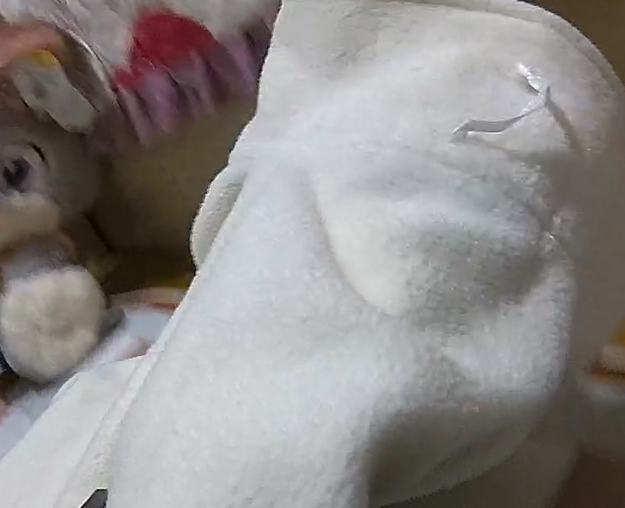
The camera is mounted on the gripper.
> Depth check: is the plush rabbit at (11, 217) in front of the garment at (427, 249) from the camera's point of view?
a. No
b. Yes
a. No
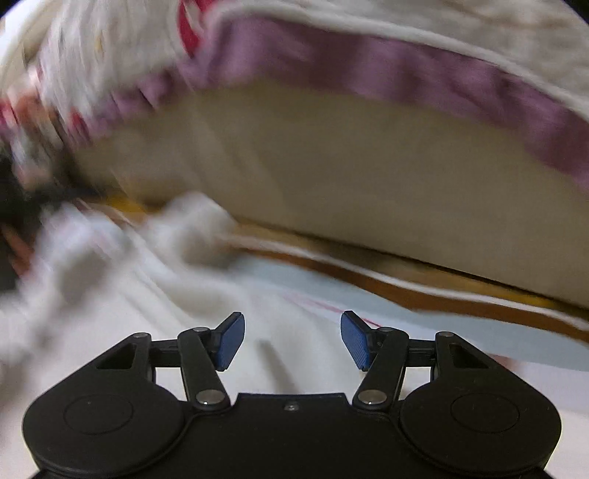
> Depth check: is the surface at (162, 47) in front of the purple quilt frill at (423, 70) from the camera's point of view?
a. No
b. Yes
a. No
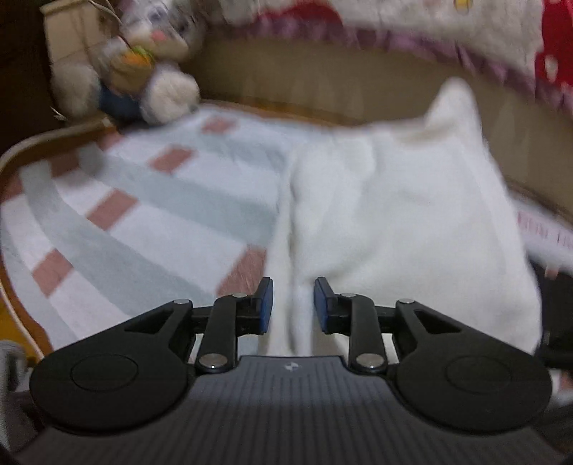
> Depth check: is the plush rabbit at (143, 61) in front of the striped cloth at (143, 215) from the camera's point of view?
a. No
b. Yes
a. No
